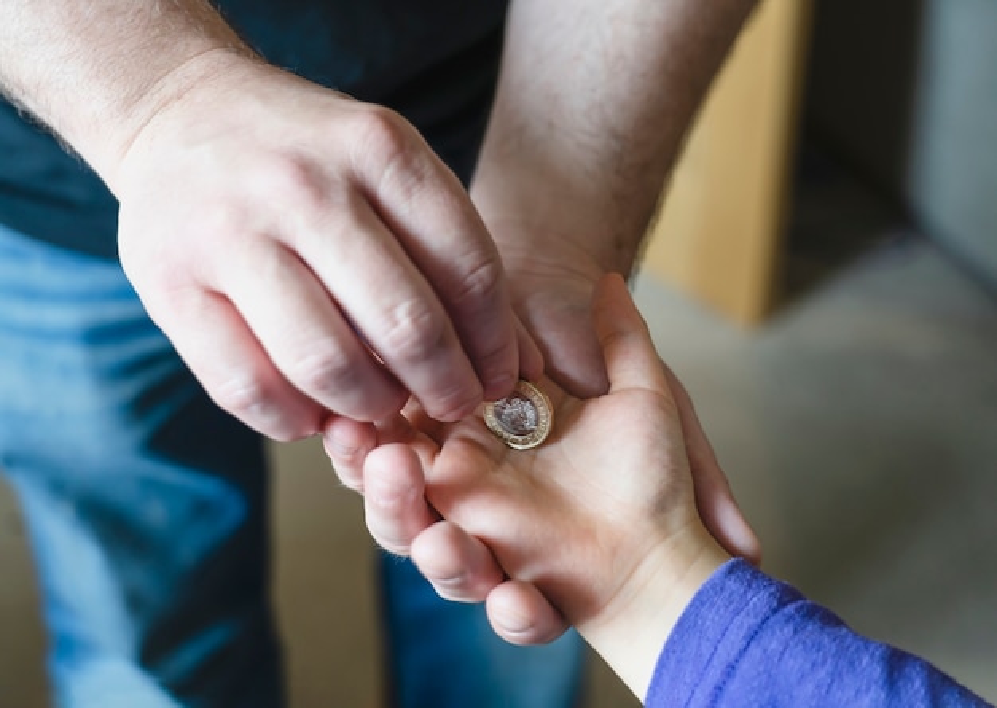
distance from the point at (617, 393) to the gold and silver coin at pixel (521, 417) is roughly 0.036 metres
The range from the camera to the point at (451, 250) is 0.497 metres.
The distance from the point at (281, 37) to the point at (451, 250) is 0.198 metres.
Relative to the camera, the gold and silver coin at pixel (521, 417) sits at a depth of 0.586 metres.
